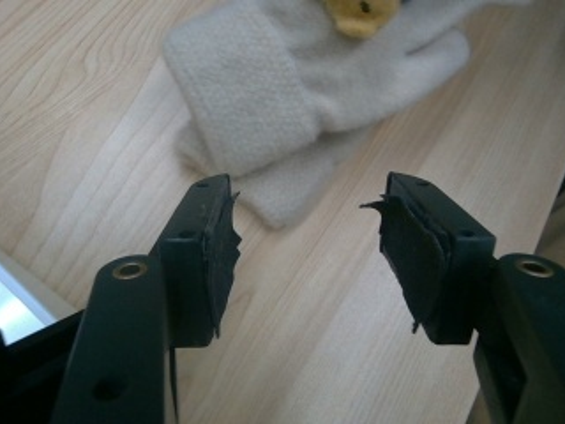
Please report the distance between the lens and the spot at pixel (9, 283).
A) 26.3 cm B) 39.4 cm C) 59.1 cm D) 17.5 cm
D)
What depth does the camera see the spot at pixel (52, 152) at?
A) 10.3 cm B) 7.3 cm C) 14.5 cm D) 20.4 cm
D)
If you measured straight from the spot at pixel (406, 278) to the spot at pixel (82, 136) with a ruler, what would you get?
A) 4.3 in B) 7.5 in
B)
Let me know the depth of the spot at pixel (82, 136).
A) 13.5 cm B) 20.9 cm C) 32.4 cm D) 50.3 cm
B)
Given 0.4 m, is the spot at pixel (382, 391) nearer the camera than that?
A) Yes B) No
A)
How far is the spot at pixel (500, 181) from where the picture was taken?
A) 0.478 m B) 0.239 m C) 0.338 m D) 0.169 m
B)
